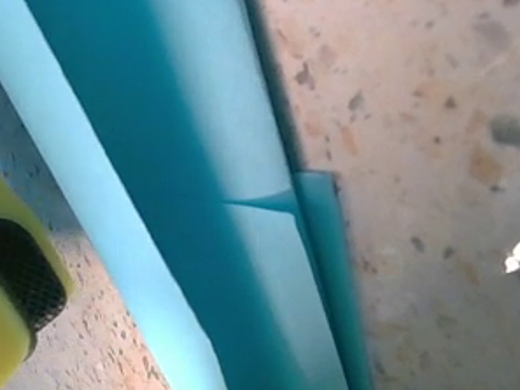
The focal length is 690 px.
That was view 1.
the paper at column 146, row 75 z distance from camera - 78 mm
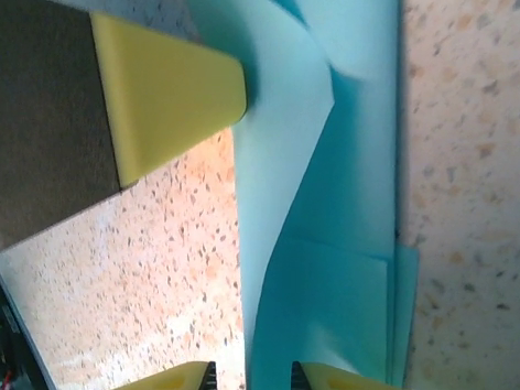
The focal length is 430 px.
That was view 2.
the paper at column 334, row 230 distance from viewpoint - 102 mm
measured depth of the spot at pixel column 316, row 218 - 105 mm
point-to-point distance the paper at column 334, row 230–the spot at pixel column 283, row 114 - 31 mm
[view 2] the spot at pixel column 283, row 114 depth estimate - 109 mm
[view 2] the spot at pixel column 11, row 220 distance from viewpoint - 93 mm
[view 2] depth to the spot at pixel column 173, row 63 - 95 mm
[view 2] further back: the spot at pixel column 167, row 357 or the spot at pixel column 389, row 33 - the spot at pixel column 167, row 357
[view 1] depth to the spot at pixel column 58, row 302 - 100 mm
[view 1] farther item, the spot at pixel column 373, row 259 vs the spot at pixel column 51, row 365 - the spot at pixel column 51, row 365
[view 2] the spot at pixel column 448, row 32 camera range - 80 mm
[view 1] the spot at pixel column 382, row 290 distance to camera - 65 mm
